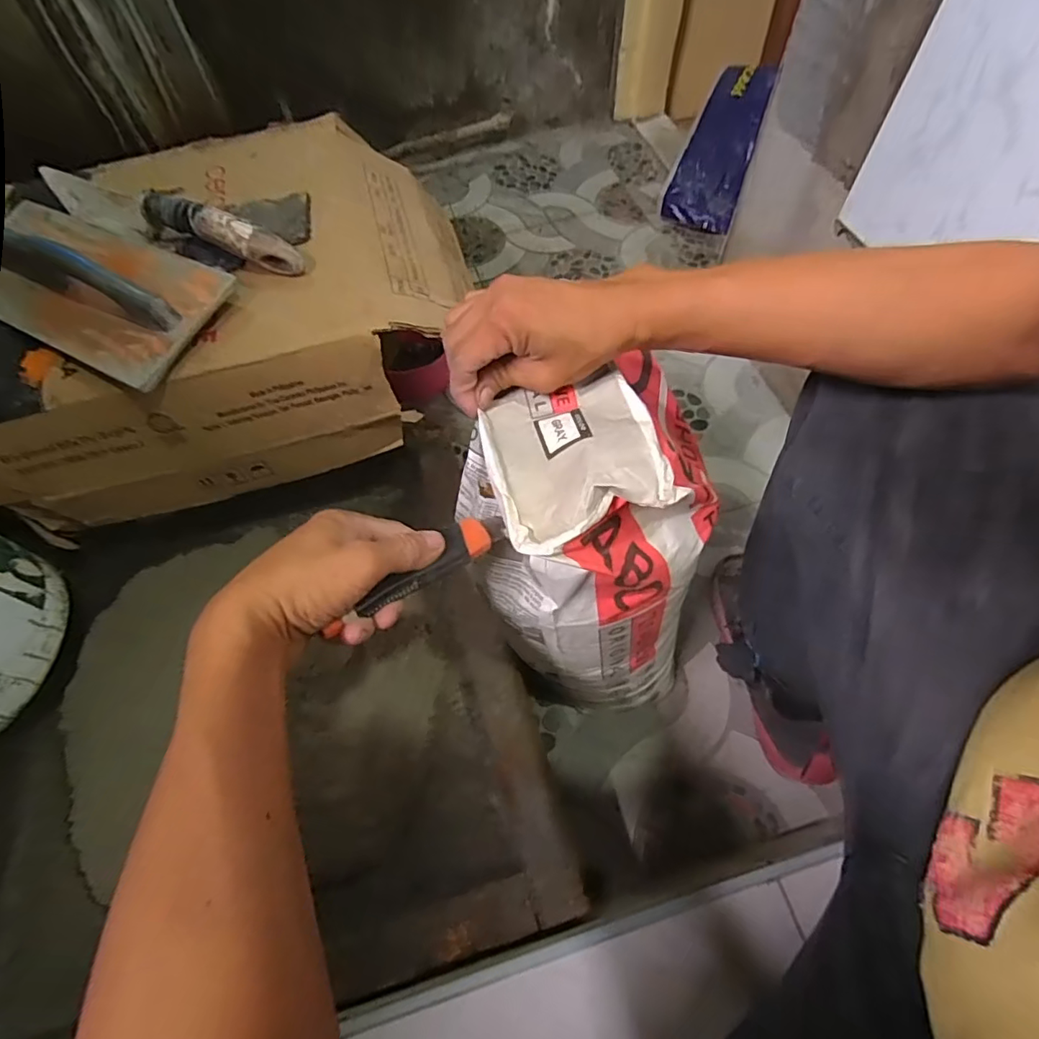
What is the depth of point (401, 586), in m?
0.358
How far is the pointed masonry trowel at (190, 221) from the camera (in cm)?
60.6
